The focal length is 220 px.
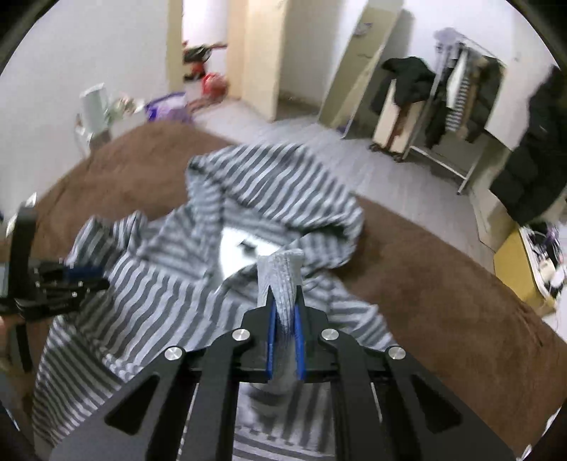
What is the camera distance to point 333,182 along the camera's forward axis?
35.6 centimetres

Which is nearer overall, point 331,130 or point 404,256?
point 404,256

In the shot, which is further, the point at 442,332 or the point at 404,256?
the point at 404,256

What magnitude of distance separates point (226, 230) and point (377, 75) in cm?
168.2

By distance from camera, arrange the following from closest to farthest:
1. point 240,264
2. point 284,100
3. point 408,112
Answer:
point 240,264 → point 408,112 → point 284,100

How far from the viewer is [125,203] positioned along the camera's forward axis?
318 mm

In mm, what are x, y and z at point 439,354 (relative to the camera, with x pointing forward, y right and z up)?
(215, 222, -168)

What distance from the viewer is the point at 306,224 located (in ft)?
0.931

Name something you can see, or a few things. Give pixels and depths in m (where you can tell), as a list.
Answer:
- yellow cabinet [514, 259]
- hoodie [177, 284]: 0.230 m
- doorway [209, 82]: 1.869 m
- brown blanket [443, 284]: 0.279 m

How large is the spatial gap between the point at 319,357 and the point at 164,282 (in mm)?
223

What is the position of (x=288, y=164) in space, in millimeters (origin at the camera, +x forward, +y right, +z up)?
(366, 11, 124)

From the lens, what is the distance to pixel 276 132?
58.30 inches

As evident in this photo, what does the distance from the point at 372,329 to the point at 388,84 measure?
1.625 meters

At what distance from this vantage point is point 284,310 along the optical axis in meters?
0.103

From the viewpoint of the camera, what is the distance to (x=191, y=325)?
209 mm

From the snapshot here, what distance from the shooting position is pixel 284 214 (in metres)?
0.307

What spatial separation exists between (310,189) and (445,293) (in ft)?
0.928

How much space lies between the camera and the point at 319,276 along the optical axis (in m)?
0.259
